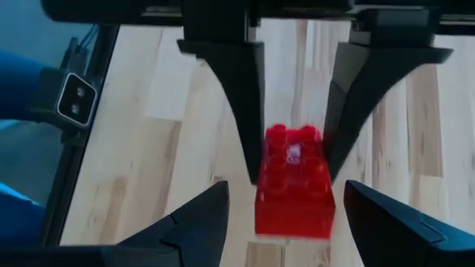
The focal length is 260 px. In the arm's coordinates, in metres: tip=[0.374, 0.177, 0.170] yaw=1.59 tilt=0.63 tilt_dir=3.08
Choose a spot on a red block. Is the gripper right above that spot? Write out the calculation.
Red block: at (295, 206)
Going straight down, the gripper lands at: (290, 191)
Gap right in the picture ≈ 0.000 m
Gap up in the picture ≈ -0.007 m
Picture right, in the arm's axes = (cos(yaw), sin(yaw)) = (cos(1.59), sin(1.59)) = (-0.019, 1.000)
Picture up, in the arm's axes = (-sin(yaw), cos(yaw)) = (-1.000, -0.019)
Move = gap right × picture right + gap up × picture up = 0.000 × (-0.019, 1.000) + (-0.007) × (-1.000, -0.019) = (0.007, 0.000) m
New position = tip + move = (0.374, 0.177) + (0.007, 0.000) = (0.381, 0.177) m
Length of the move = √(0.007² + 0.000²) = 0.007 m
Lined up (within 0.02 m)? 0.007 < 0.02, so yes
